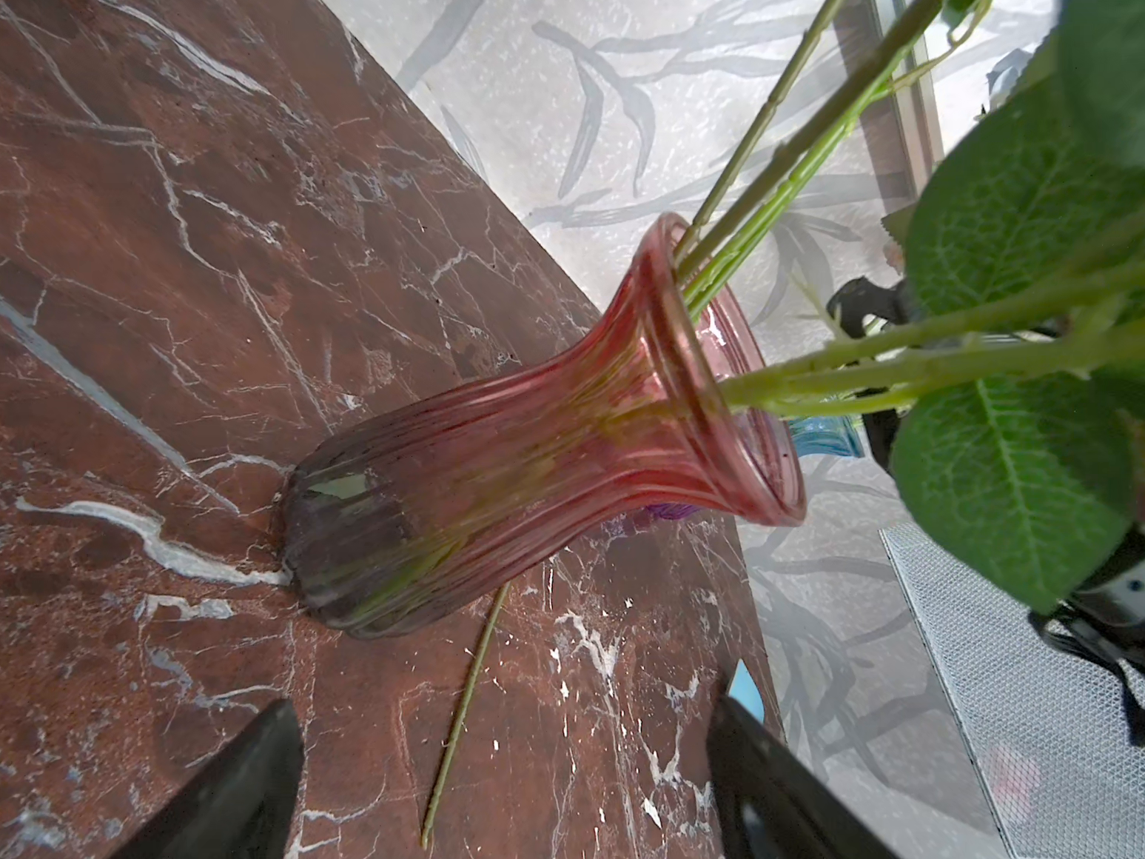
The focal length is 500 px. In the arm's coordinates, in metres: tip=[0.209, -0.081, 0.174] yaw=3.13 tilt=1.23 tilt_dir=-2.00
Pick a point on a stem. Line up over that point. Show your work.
Stem: pixel (448, 751)
Where the gripper would land: (162, 763)
Gap right in the picture ≈ 0.143 m
Gap up in the picture ≈ 0.008 m
Picture right, in the arm's axes = (cos(yaw), sin(yaw)) = (cos(3.13), sin(3.13)) = (-1.000, 0.012)
Picture up, in the arm's axes = (-sin(yaw), cos(yaw)) = (-0.012, -1.000)
Move = gap right × picture right + gap up × picture up = 0.143 × (-1.000, 0.012) + 0.008 × (-0.012, -1.000) = (-0.143, -0.006) m
Target = tip + move = (0.209, -0.081) + (-0.143, -0.006) = (0.066, -0.087) m
Length of the move = √((-0.143)² + (-0.006)²) = 0.143 m
Already lined up (within 0.02 m)? 0.143 ≥ 0.02, so no
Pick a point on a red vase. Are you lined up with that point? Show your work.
Red vase: pixel (439, 497)
Where the gripper would land: (162, 763)
Gap right in the picture ≈ 0.034 m
Gap up in the picture ≈ 0.079 m
Picture right, in the arm's axes = (cos(yaw), sin(yaw)) = (cos(3.13), sin(3.13)) = (-1.000, 0.012)
Picture up, in the arm's axes = (-sin(yaw), cos(yaw)) = (-0.012, -1.000)
Move = gap right × picture right + gap up × picture up = 0.034 × (-1.000, 0.012) + 0.079 × (-0.012, -1.000) = (-0.035, -0.079) m
Target = tip + move = (0.209, -0.081) + (-0.035, -0.079) = (0.174, -0.160) m
Length of the move = √((-0.035)² + (-0.079)²) = 0.086 m
Lined up (within 0.02 m)? 0.086 ≥ 0.02, so no
